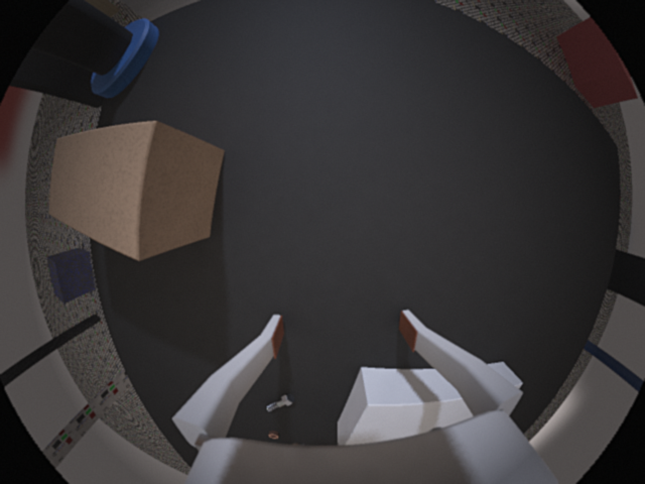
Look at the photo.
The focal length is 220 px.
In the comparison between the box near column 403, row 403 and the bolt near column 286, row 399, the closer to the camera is the box.
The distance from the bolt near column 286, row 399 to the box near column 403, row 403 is 9.1 centimeters.
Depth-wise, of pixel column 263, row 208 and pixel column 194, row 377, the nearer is pixel column 263, row 208.
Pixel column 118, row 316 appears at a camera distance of 14.7 centimeters.
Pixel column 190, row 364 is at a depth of 15.0 centimeters.
